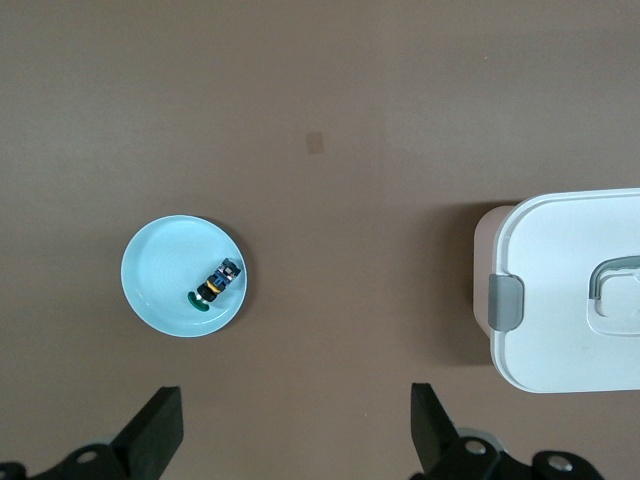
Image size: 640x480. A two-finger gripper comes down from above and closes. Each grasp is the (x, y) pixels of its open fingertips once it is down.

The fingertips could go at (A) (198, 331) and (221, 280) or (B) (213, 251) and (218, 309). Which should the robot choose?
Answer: B

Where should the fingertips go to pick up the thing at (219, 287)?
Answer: [[191, 283], [227, 329]]

